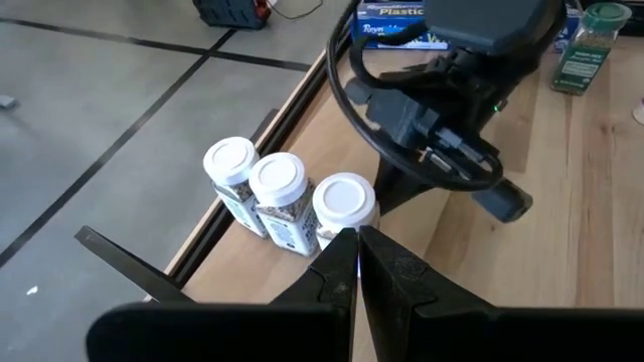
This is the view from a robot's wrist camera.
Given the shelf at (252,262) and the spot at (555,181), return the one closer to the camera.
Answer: the shelf at (252,262)
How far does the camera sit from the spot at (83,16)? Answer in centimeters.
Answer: 289.5 centimeters
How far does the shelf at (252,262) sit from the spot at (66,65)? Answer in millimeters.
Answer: 2947 millimeters
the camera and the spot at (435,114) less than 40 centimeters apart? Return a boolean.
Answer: true
